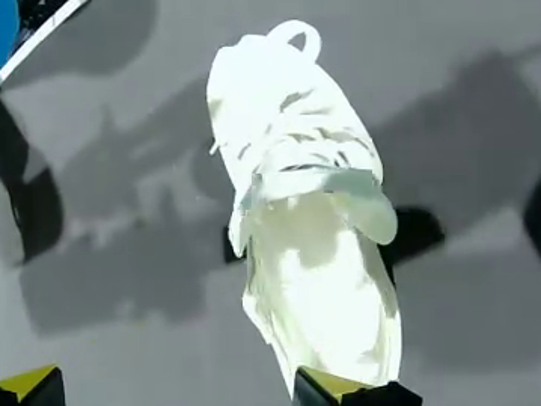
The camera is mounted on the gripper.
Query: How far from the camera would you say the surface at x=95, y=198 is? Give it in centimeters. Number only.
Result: 31.5
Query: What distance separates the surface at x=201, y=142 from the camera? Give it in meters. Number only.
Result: 0.283
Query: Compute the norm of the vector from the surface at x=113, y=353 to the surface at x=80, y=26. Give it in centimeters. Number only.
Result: 43.0
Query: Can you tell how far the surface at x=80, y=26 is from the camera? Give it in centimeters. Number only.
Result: 32.3
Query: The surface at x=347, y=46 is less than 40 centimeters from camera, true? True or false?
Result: true
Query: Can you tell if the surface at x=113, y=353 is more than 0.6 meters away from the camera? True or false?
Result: false
